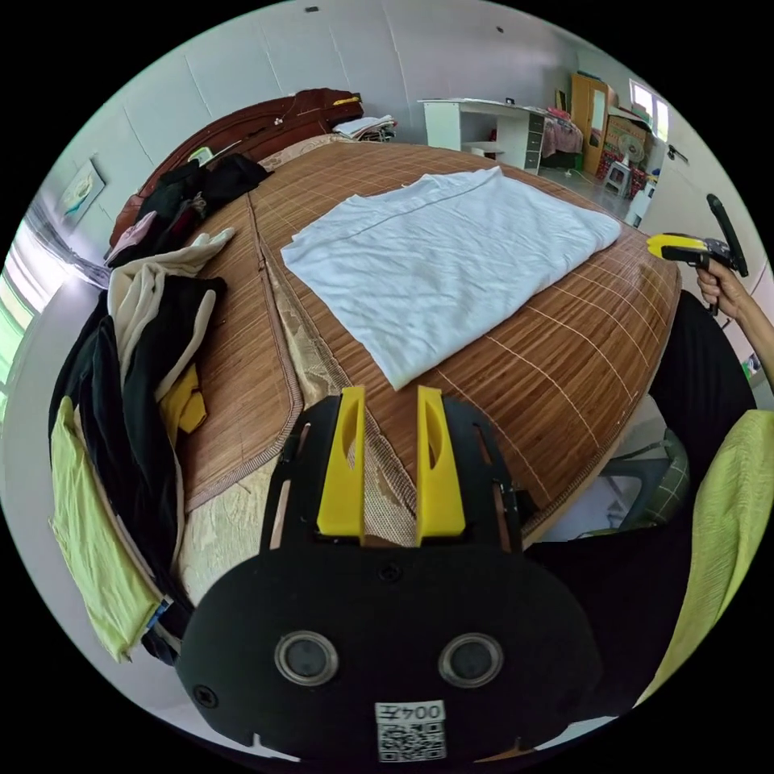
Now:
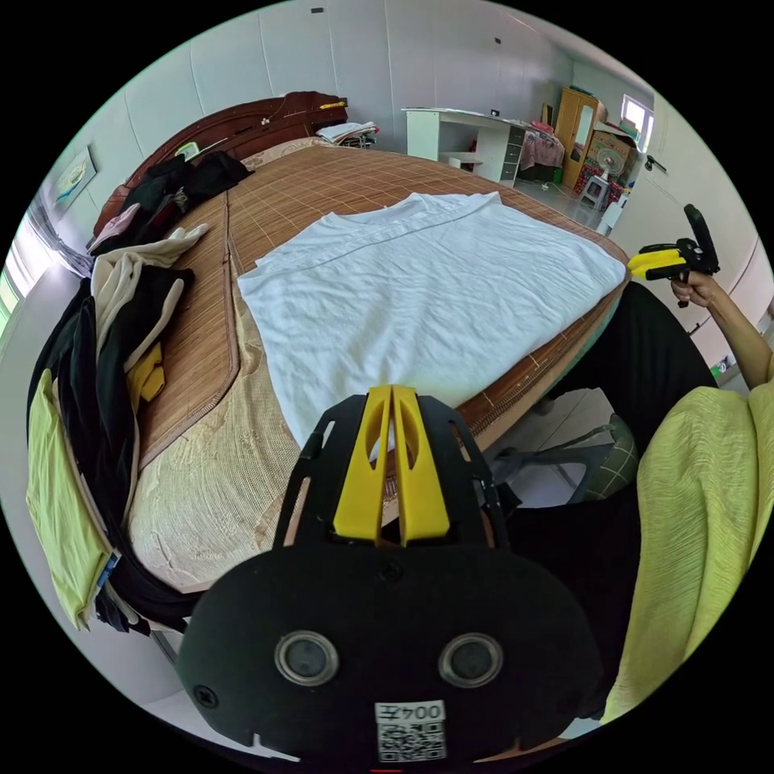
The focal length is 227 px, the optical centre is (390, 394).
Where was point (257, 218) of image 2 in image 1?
[289, 218]
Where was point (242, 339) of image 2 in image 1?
[300, 366]
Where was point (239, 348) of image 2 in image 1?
[298, 378]
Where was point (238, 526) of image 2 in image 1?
hidden
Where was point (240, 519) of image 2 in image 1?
hidden
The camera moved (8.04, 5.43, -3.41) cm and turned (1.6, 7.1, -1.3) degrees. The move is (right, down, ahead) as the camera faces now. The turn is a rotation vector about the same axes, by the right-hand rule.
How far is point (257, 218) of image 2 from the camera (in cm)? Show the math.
Match in image 1: (289, 218)
Lens distortion: too large to triangulate
Estimated depth ≈ 54.8 cm
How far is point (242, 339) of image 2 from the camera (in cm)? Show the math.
Match in image 1: (300, 366)
Lens distortion: too large to triangulate
Estimated depth ≈ 32.2 cm
